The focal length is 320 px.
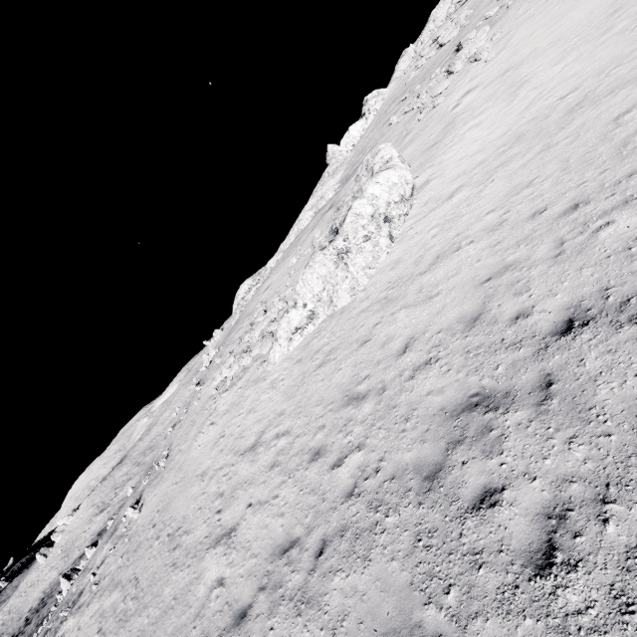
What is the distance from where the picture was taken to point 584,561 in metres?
3.85

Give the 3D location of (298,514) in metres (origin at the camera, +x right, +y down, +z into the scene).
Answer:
(-0.54, 5.15, 8.38)

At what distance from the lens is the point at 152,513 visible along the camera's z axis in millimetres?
16391

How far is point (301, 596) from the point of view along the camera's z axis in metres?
6.59

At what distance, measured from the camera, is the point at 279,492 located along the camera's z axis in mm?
9617

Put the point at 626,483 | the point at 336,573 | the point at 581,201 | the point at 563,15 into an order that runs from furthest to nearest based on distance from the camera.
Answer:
the point at 563,15 > the point at 581,201 > the point at 336,573 > the point at 626,483

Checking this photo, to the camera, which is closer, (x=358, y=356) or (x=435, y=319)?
(x=435, y=319)

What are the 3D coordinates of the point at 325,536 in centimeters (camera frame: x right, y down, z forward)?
(17, 492, 717)

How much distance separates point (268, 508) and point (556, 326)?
891 centimetres

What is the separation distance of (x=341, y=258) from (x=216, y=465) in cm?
1098

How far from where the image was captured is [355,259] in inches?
580

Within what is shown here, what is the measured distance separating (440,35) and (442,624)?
145 feet

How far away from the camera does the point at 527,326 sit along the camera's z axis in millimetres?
6980

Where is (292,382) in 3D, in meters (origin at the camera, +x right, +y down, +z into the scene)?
(-1.15, 2.79, 13.86)

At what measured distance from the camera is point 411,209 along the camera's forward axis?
15.9 meters

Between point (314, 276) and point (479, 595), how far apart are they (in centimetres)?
1266

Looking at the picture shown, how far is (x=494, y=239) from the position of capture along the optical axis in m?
10.1

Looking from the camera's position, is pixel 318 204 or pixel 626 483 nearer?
pixel 626 483

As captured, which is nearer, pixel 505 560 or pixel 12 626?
pixel 505 560

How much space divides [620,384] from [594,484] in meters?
1.64

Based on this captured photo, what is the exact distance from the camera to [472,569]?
15.3ft

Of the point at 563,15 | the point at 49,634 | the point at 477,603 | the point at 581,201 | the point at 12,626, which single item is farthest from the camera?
the point at 12,626

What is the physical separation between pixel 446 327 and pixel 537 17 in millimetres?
22775
